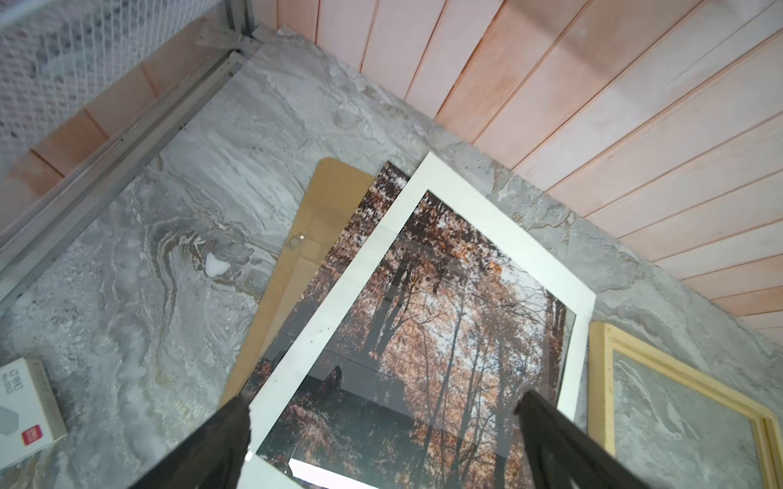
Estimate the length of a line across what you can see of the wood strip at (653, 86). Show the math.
Physical size ≈ 6.0 cm
Opposite edges: (635, 60), (667, 106)
Size in the image = √((667 − 635)² + (106 − 60)²) = 56 px
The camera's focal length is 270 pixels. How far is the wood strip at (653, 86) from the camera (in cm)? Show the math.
Depth = focal length × physical size / size in the image = 270 × 6.0 / 56 = 28.9 cm
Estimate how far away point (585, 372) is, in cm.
34.5
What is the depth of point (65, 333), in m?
0.205
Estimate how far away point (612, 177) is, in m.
0.372
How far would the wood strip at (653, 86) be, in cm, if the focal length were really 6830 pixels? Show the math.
Depth = focal length × physical size / size in the image = 6830 × 6.0 / 56 = 731.8 cm
